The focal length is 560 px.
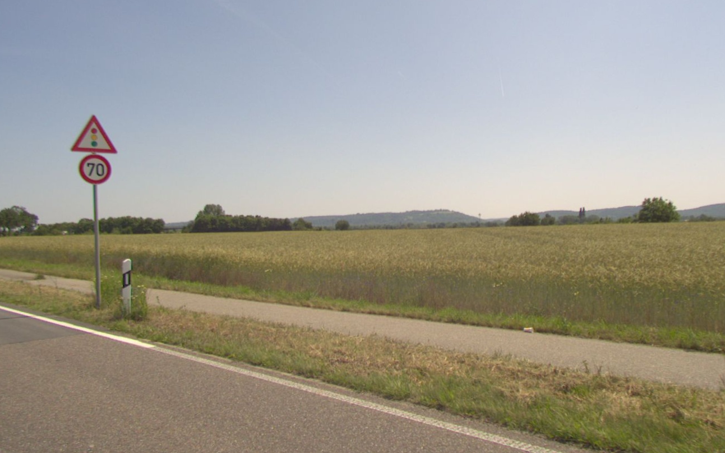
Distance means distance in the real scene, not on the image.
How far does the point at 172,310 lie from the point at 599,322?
31.3 ft

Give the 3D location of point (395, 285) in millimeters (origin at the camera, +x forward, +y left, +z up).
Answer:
(14725, -866, -1517)

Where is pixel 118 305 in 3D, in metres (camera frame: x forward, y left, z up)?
(9.86, 4.20, -1.32)

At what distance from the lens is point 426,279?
14.1m

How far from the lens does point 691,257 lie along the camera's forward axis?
50.6ft

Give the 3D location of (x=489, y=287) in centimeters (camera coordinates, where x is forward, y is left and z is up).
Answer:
(1284, -295, -137)

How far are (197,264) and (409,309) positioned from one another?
1083 cm

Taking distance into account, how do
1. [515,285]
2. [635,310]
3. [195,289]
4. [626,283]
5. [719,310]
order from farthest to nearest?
[195,289], [515,285], [626,283], [635,310], [719,310]

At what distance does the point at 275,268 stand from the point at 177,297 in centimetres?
314

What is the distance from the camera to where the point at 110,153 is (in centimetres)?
1148

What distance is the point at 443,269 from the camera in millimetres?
14544

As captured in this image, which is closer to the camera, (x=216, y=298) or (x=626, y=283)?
(x=626, y=283)

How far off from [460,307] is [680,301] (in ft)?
15.4

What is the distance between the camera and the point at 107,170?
37.6 feet

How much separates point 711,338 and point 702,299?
5.41ft

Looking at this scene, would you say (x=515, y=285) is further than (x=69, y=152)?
Yes

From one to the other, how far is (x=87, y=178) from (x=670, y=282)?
11.8m

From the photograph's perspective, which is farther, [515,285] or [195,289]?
[195,289]

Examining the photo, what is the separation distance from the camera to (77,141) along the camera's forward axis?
36.6ft

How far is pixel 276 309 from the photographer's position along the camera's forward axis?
45.9 feet

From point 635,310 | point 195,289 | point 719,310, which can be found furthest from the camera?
point 195,289

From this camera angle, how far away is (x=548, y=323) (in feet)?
34.8

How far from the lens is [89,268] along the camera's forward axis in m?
25.8
